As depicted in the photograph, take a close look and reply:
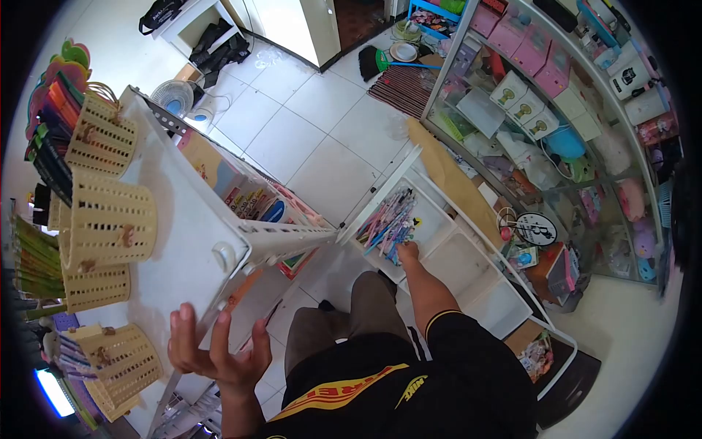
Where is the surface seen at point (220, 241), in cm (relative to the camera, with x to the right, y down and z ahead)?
(-9.8, 2.1, 15.5)

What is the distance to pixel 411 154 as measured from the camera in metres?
0.40

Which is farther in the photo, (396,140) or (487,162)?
(396,140)

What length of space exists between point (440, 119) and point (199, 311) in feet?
4.05

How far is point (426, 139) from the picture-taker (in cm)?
113.7

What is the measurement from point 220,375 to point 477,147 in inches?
50.38

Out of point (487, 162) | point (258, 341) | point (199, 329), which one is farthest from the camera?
point (487, 162)

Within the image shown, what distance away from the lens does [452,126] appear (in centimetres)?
101.2

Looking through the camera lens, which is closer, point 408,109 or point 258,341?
point 258,341

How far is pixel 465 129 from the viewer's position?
969 millimetres

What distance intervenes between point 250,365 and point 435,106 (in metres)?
1.25

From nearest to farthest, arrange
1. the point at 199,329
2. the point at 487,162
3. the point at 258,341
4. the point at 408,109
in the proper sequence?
1. the point at 199,329
2. the point at 258,341
3. the point at 487,162
4. the point at 408,109

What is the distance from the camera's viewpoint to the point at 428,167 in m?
1.14

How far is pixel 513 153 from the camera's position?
2.573 ft

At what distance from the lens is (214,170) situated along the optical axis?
1.285ft

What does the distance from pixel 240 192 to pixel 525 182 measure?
1243mm

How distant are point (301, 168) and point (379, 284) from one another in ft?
2.73

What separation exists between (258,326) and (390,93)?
4.619ft

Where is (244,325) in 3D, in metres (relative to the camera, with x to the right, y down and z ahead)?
(-0.311, 0.337, 0.577)

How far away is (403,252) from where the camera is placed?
2.233 ft

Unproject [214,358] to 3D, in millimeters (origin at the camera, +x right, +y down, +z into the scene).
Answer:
(-121, 132, 148)

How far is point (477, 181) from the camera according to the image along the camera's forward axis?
1167mm

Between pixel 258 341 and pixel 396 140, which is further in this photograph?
pixel 396 140
